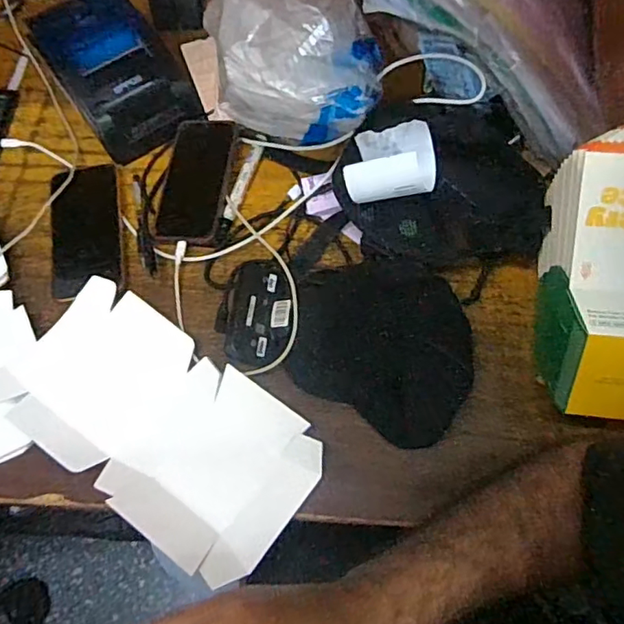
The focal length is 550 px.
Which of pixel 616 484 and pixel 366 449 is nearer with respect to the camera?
pixel 616 484

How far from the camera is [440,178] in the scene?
0.583m

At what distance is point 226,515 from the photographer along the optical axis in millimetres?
530

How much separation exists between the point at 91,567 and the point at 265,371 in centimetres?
96.4

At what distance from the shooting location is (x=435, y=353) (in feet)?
1.858

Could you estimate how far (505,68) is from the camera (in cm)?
55.1

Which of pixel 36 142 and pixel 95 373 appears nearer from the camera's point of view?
pixel 95 373

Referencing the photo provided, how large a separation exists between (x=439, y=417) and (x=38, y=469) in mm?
413

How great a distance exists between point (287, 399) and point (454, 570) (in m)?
0.263

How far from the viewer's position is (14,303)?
0.623 meters

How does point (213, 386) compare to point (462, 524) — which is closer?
point (462, 524)

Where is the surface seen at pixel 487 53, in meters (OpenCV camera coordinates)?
(0.178, -0.260, 0.548)

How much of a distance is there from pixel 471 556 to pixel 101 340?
0.430 meters

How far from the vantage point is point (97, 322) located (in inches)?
23.87

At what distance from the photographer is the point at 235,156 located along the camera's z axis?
0.682m

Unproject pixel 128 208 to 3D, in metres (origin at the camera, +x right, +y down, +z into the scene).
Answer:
(-0.215, -0.122, 0.678)

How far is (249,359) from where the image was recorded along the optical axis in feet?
1.872

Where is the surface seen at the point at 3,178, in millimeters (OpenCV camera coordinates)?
(-377, -164, 721)

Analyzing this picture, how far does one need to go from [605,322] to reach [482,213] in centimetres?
22.4

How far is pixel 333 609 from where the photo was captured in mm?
309

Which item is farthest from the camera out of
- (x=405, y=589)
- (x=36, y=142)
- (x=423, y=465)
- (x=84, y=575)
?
(x=84, y=575)

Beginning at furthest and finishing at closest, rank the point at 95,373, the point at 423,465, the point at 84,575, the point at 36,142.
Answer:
the point at 84,575 → the point at 36,142 → the point at 95,373 → the point at 423,465

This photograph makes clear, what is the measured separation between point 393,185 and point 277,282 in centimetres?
15.9
